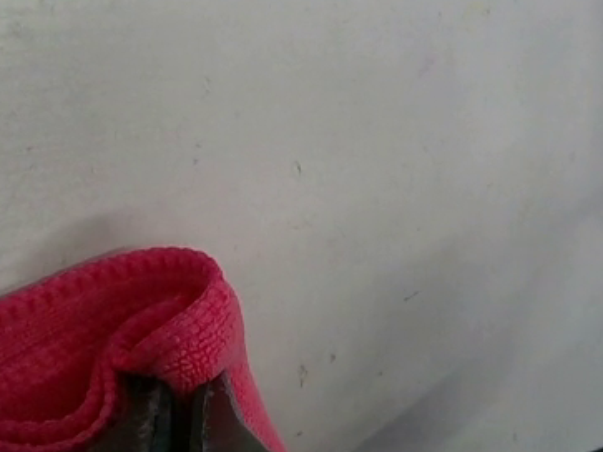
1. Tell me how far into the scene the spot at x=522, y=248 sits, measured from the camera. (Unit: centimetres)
It's 31.5 cm away.
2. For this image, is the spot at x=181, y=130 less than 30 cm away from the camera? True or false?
True
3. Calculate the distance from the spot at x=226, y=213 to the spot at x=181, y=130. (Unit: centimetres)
The distance is about 2.6 cm.
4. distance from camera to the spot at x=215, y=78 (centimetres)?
Depth: 16.5 cm.
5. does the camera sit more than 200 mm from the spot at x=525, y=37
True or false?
True
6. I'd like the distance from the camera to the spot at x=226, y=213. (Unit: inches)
Roughly 6.8 in from the viewpoint.
